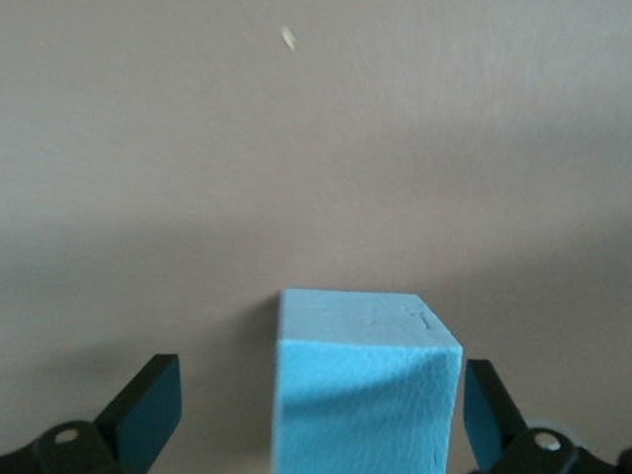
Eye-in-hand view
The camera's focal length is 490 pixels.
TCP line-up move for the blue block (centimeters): right by 1.5 and up by 1.3
